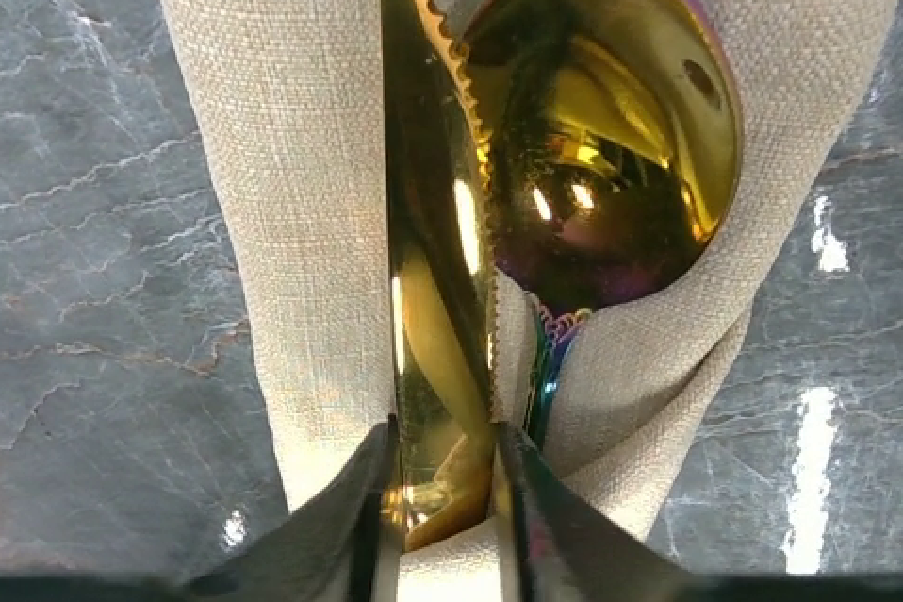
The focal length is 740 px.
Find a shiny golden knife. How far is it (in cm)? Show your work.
Pixel: (443, 265)
Edge pixels: (388, 237), (484, 233)
Size in pixels = √((484 - 388)² + (237 - 233)²) = 96 px
Physical size ≈ 1.4 cm
Distance from the camera = focal length × physical size / size in pixels = 740 × 1.4 / 96 = 10.8 cm
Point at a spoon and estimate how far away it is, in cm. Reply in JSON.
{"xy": [602, 83], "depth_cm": 9.3}
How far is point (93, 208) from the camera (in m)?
0.16
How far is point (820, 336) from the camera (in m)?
0.14
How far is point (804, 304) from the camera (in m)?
0.14
